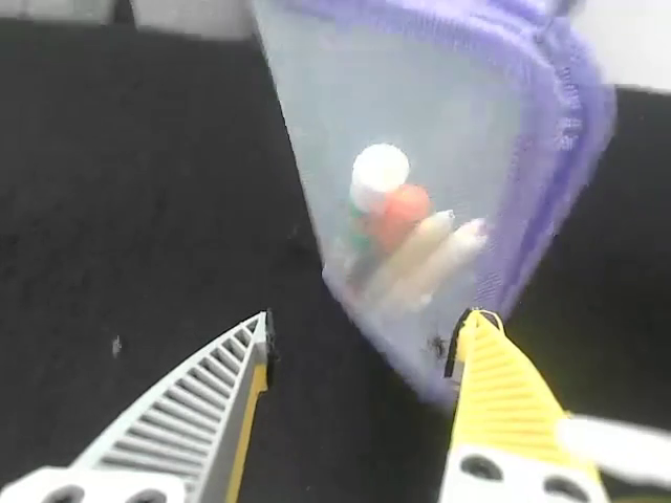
What's the depth of the surface at column 607, row 318 in this frame? about 342 mm
Which is the far one, the surface at column 618, row 122 or the surface at column 516, row 415? the surface at column 618, row 122
Find the depth of the surface at column 156, row 66. about 478 mm
The surface at column 327, row 455 is it farther from camera than the surface at column 185, row 474? Return a boolean. true
Give me the range from the camera to the surface at column 189, row 372. about 105 mm
